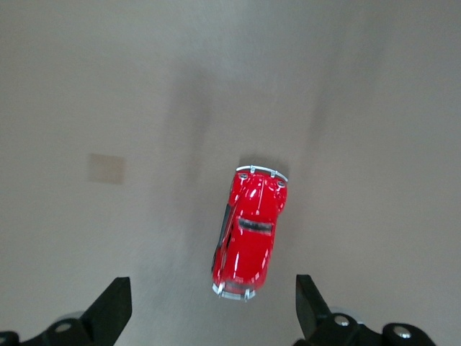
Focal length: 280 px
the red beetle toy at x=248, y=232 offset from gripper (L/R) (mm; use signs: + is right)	22
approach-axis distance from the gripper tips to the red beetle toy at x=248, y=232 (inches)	1.7
